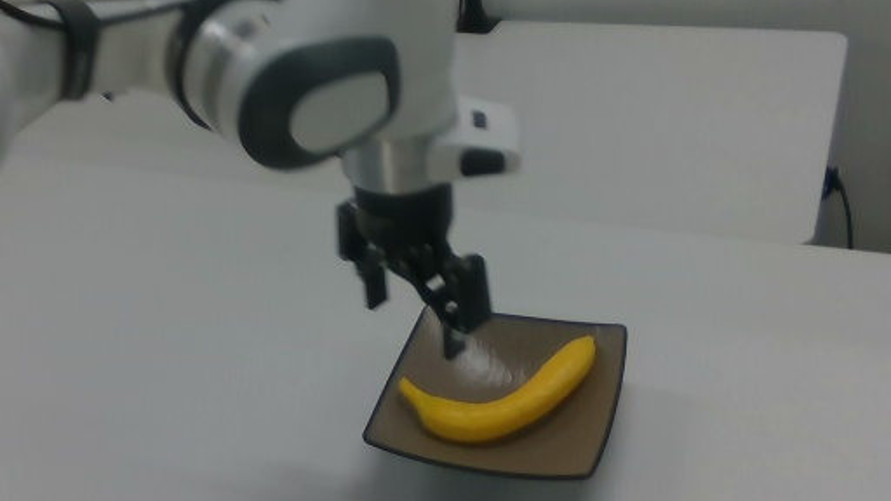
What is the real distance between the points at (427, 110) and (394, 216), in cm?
9.0
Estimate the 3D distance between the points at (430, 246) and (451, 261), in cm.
1.9
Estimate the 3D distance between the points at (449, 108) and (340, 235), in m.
0.183
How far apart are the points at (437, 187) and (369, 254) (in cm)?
10.6
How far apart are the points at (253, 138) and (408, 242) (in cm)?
18.0
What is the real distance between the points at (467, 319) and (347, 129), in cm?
20.5
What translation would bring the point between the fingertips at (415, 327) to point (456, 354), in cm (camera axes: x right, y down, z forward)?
3.0, 1.7, -4.3
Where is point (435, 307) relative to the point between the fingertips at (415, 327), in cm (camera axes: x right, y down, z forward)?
1.1, -2.1, -6.5
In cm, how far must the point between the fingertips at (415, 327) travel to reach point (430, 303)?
7.5
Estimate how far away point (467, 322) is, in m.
0.789
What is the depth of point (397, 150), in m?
0.715
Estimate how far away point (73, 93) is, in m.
0.677
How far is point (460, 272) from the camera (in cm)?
76.8
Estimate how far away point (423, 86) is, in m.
0.695
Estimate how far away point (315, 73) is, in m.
0.625
